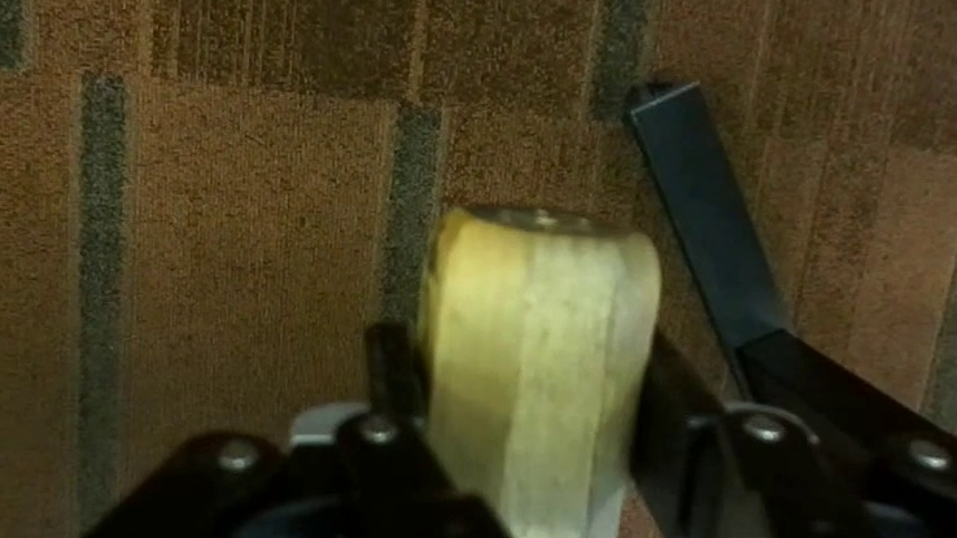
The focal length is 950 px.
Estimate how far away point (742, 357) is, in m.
0.970
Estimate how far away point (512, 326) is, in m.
0.140
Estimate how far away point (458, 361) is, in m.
0.144
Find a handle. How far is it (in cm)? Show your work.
Position in the image: (543, 318)
Endpoints: (428, 379), (635, 416)
Apparent size = sqrt((635 - 428)**2 + (416 - 379)**2) = 210 px
Real size ~ 3.2 cm
Depth = focal length * real size / apparent size = 950 * 3.2 / 210 = 14.5 cm
